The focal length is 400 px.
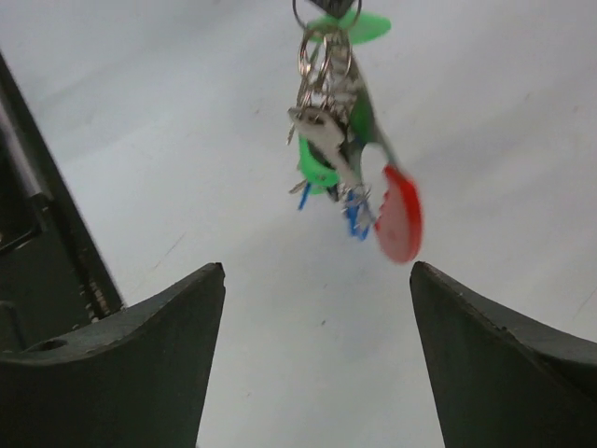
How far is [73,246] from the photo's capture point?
0.375 metres

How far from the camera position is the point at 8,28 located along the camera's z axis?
491 mm

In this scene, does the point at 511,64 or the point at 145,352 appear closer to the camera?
the point at 145,352

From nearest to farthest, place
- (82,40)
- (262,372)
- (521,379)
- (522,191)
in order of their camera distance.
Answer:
1. (521,379)
2. (262,372)
3. (522,191)
4. (82,40)

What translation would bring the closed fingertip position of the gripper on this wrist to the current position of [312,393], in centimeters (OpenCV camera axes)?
(0.4, 11.1, 15.5)

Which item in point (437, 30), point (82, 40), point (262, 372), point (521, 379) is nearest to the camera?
point (521, 379)

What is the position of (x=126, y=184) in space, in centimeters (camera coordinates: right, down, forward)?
(-16.5, -3.8, 39.3)

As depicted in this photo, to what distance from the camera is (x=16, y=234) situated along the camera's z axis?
371 mm

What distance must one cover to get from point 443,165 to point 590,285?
157 millimetres

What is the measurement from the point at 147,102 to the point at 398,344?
1.137 feet

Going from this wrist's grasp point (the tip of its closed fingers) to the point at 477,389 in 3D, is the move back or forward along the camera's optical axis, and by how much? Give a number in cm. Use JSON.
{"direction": "back", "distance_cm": 6.3}

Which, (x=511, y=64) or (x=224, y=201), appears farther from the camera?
(x=511, y=64)

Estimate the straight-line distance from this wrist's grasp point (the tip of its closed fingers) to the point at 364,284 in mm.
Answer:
193

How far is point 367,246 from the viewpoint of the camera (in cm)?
34.5

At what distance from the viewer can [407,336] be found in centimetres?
31.3

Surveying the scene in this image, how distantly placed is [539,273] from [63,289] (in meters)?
0.403

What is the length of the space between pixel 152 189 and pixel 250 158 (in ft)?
0.319

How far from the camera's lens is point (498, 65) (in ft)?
1.339

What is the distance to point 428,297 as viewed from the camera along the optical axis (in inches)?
4.91

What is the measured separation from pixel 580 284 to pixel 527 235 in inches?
2.19

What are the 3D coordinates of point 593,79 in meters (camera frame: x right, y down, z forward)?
(0.301, -0.147, 0.391)

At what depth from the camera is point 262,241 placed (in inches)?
14.05

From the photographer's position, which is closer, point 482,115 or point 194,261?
point 194,261

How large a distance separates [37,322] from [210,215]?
6.56 inches

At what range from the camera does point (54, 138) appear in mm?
423

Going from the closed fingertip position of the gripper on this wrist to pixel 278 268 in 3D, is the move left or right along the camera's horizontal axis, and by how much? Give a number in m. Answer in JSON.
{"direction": "left", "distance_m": 0.024}

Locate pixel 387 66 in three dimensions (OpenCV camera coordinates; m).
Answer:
(0.094, -0.166, 0.420)
